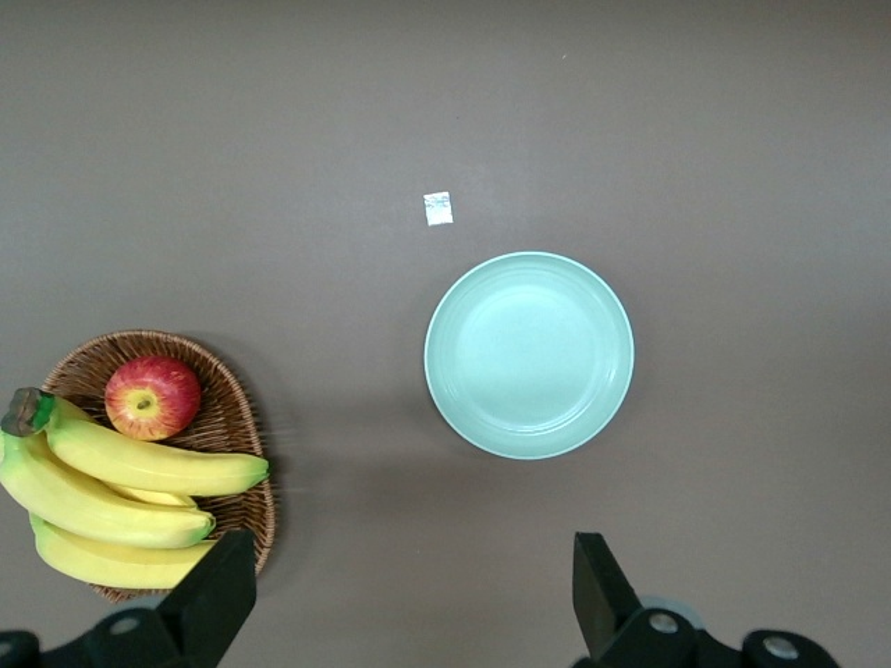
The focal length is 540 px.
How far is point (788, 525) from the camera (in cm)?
55.2
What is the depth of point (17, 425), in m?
0.395
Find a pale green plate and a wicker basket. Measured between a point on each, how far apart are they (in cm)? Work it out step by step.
Pale green plate: pixel (531, 341), depth ≈ 52.4 cm
Wicker basket: pixel (224, 425), depth ≈ 51.7 cm
Difference in the image plane ≈ 30.6 cm
Depth difference = 52.4 - 51.7 = 0.7 cm
Straight-line distance = √(difference in the image plane² + depth difference²) = √(30.6² + 0.7²) = 30.6 cm
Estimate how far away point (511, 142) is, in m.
0.508
